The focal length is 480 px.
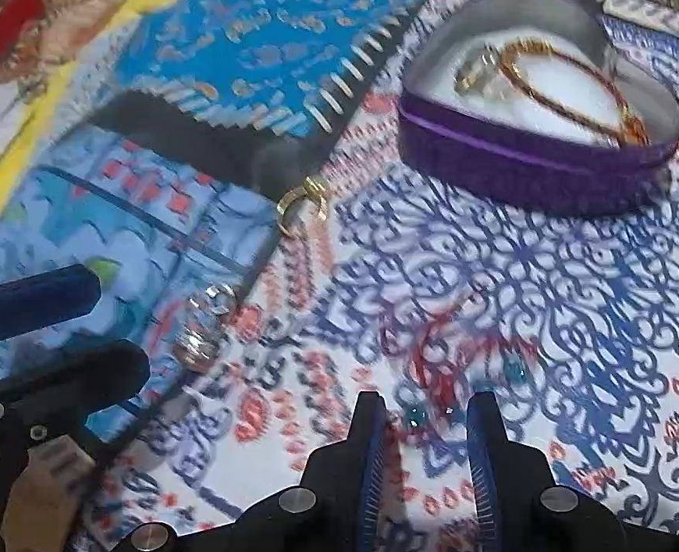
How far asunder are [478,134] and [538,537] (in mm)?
113

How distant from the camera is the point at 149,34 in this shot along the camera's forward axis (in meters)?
0.28

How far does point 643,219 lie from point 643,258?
0.74 inches

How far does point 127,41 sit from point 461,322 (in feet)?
1.07

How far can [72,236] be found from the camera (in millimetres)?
188

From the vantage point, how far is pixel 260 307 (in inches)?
6.64

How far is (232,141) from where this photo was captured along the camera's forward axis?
202mm

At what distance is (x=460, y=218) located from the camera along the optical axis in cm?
15.6

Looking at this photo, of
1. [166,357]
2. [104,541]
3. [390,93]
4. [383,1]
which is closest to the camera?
[104,541]

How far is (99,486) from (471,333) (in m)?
0.13

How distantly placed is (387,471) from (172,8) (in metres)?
0.32

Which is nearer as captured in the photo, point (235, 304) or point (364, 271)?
point (364, 271)

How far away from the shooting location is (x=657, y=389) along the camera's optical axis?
0.362 ft

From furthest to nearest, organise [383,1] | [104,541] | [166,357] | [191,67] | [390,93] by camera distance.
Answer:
1. [383,1]
2. [191,67]
3. [390,93]
4. [166,357]
5. [104,541]

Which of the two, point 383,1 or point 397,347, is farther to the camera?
point 383,1

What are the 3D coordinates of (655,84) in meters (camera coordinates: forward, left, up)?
(0.139, -0.112, 0.072)

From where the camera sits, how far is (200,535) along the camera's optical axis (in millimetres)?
74

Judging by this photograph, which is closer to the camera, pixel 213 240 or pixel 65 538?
pixel 65 538

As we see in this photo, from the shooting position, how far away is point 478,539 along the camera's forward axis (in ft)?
0.33

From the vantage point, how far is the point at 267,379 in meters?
0.14

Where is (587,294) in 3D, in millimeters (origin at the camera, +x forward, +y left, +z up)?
(132, -75, -5)

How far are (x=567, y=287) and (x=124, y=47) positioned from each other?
0.34 m

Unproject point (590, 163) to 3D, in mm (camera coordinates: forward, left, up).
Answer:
(130, -75, 35)
